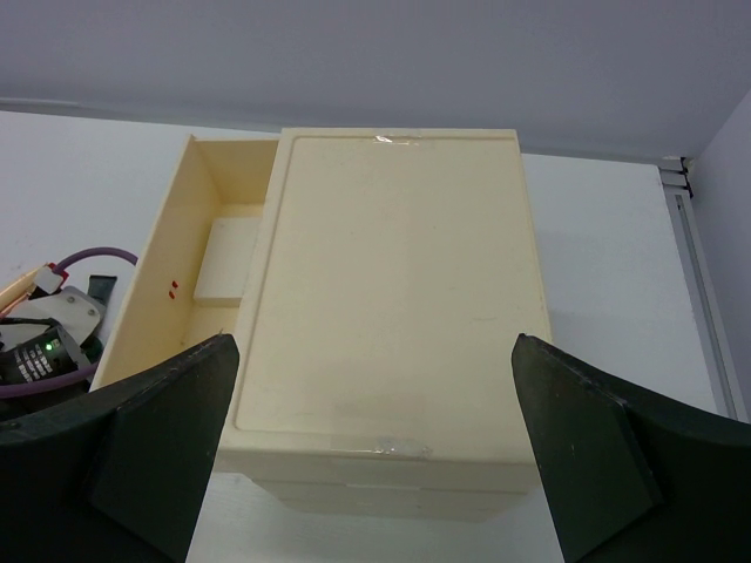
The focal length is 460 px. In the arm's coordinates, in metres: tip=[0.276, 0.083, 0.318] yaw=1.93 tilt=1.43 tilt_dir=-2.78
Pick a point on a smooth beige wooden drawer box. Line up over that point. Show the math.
Smooth beige wooden drawer box: at (377, 319)
Going straight down, the gripper lands at: (378, 420)
Offset right in the image ≈ -0.001 m
Offset up in the image ≈ 0.054 m
Image right, in the arm's axes = (cos(yaw), sin(yaw)) = (cos(1.93), sin(1.93)) = (-0.352, 0.936)
Image up, in the arm's axes = (-sin(yaw), cos(yaw)) = (-0.936, -0.352)
Move = offset right × image right + offset up × image up = -0.001 × (-0.352, 0.936) + 0.054 × (-0.936, -0.352) = (-0.050, -0.020) m
New position = tip + move = (0.276, 0.083) + (-0.050, -0.020) = (0.226, 0.063) m
Distance to move = √((-0.050)² + (-0.020)²) = 0.054 m
Already lined up (within 0.02 m)? 0.054 ≥ 0.02, so no
